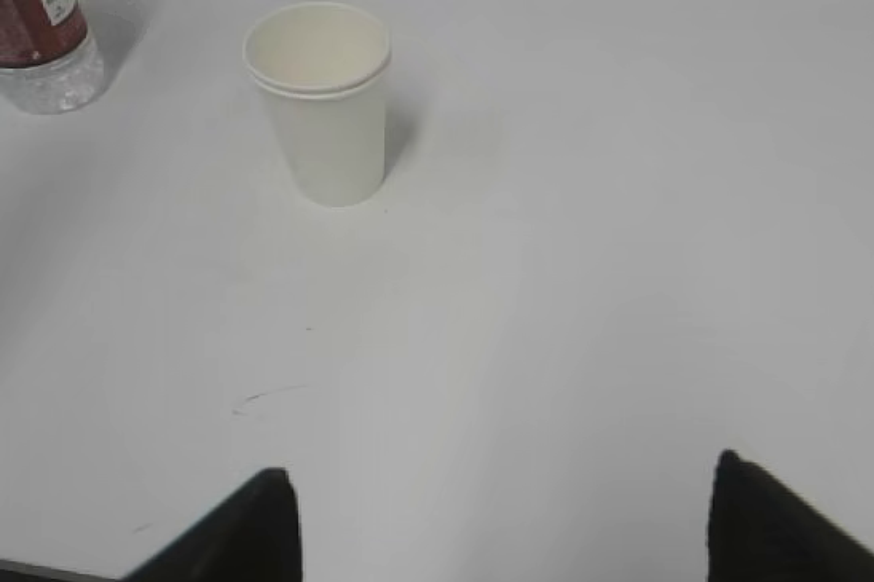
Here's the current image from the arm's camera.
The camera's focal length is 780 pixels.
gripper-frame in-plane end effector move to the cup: left: 9.5 centimetres, then up: 4.3 centimetres
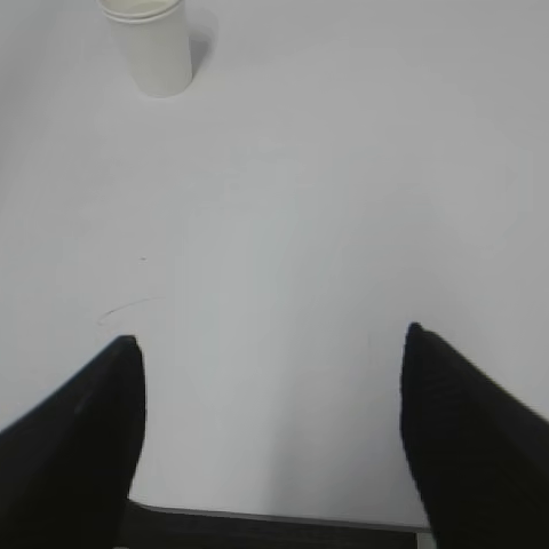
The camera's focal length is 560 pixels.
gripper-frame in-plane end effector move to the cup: left: 8.9 centimetres, then up: 5.1 centimetres
